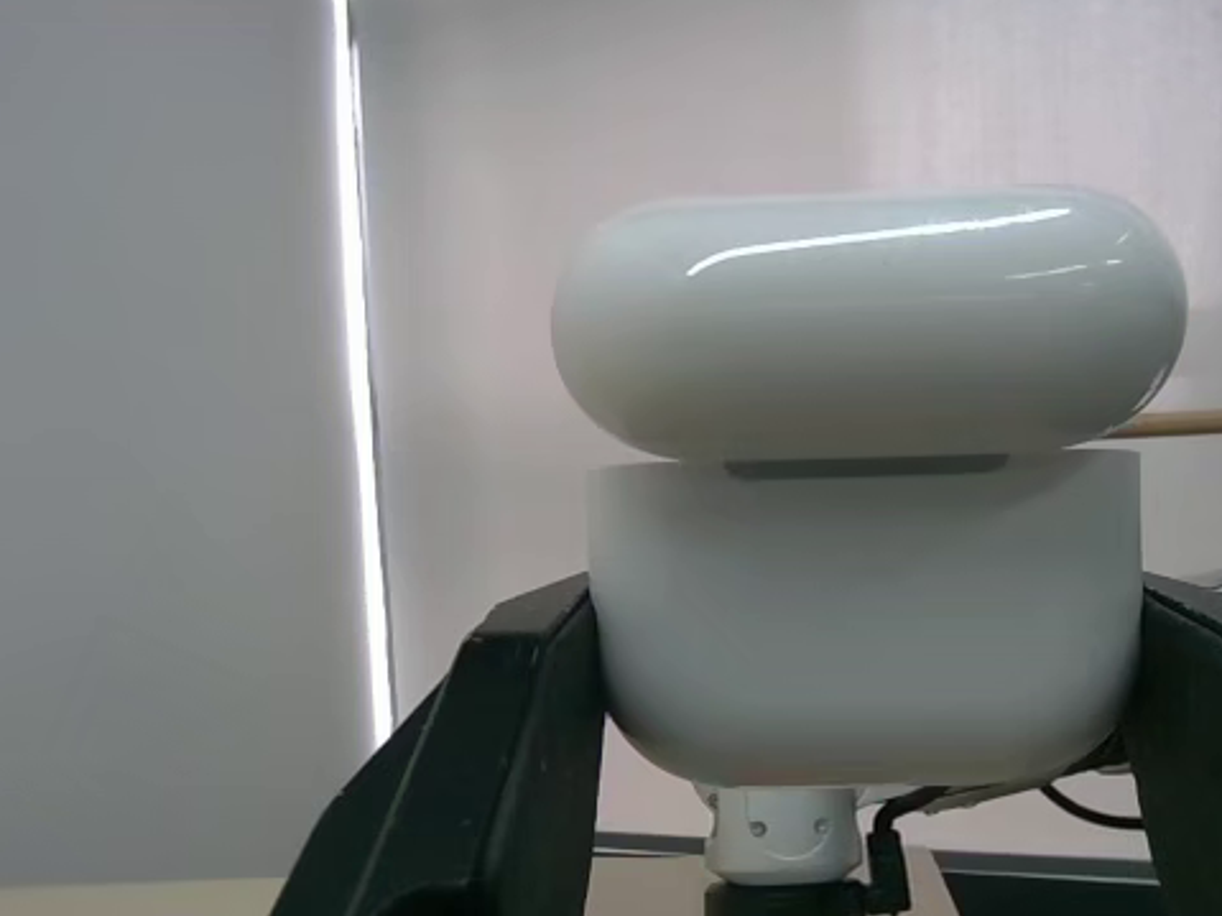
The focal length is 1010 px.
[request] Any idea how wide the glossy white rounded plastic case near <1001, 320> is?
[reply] 2.0 cm
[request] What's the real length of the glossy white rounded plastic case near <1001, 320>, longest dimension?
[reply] 4.8 cm
